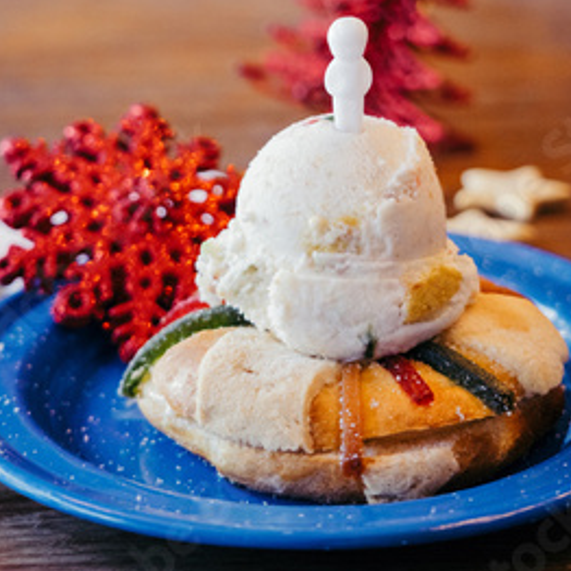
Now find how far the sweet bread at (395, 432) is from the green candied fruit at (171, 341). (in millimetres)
Approximately 75 mm.
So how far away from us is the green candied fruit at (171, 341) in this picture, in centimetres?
58.8 cm or so.
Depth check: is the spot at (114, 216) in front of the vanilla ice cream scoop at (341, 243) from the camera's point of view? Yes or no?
No
